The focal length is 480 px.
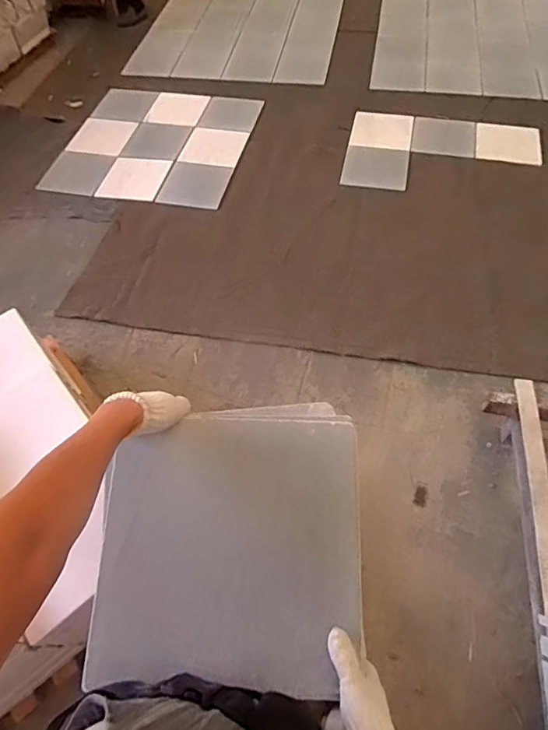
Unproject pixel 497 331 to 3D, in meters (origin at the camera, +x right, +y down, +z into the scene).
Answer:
(0.805, -0.122, 1.713)

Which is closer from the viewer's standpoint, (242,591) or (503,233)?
(242,591)

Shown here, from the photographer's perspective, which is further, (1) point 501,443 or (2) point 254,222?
(2) point 254,222

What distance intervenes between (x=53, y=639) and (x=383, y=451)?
1016 mm

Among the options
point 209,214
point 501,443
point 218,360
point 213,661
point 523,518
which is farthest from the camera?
point 209,214

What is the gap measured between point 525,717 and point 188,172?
241.0cm

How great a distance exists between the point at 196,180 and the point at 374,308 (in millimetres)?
1153

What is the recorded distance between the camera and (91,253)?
83.14 inches

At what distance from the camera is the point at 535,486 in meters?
1.235

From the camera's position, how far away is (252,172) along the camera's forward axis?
2339 millimetres

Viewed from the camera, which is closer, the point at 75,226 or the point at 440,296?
the point at 440,296

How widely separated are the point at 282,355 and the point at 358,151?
124.5cm

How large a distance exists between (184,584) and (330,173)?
215.8cm

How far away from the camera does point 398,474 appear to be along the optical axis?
4.840 feet

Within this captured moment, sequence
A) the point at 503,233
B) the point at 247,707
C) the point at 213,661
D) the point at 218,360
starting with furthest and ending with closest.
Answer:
the point at 503,233 > the point at 218,360 > the point at 213,661 > the point at 247,707

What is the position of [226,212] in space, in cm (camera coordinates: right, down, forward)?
(-21.9, -71.1, 221.5)

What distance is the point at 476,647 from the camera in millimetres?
1198

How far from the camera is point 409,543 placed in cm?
133.6

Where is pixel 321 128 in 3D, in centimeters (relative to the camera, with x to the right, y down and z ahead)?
(25.1, -124.2, 249.6)

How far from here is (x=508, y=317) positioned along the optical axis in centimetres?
174.1

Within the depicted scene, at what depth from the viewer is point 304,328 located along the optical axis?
1.804 m

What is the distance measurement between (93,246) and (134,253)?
21.2 cm

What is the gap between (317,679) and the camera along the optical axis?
51.5 cm
